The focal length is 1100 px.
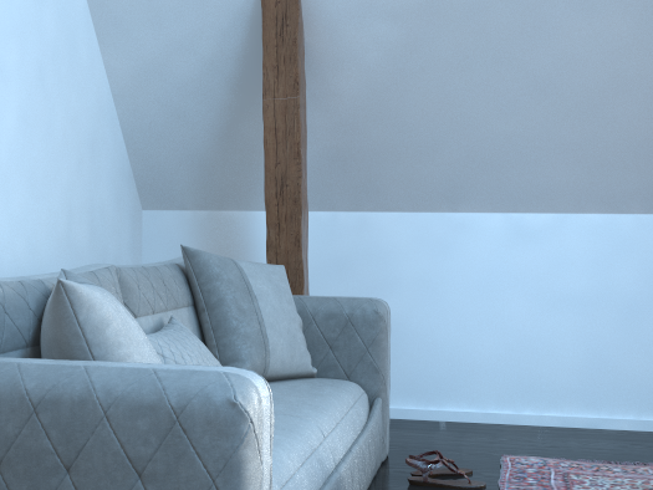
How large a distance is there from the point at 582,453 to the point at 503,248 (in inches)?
40.6

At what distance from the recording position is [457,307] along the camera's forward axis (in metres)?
5.06

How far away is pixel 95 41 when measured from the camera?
15.2 feet

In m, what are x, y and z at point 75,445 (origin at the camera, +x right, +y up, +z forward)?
(-0.46, -0.37, 1.98)

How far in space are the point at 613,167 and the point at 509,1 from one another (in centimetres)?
92

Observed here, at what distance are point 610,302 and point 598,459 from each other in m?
0.89

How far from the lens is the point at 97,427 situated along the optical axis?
1.98 metres

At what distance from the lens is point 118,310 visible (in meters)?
2.35

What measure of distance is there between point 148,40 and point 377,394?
179 centimetres

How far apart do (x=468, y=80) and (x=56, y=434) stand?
9.79 ft

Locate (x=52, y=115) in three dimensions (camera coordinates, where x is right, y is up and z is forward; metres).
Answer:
(-1.06, 0.50, 4.22)

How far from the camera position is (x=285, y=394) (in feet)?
11.6

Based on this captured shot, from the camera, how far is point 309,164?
4978mm

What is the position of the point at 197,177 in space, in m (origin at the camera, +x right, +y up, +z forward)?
(-0.60, 0.32, 5.11)

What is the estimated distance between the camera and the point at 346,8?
442 centimetres

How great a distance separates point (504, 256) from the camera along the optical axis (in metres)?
5.02

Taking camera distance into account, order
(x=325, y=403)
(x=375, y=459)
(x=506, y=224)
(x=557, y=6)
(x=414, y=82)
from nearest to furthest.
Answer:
1. (x=325, y=403)
2. (x=375, y=459)
3. (x=557, y=6)
4. (x=414, y=82)
5. (x=506, y=224)

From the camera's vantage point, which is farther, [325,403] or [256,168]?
[256,168]

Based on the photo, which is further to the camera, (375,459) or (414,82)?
(414,82)

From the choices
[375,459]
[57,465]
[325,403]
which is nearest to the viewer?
[57,465]

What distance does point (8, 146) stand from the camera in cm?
384

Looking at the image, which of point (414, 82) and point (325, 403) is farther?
point (414, 82)

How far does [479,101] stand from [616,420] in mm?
1544
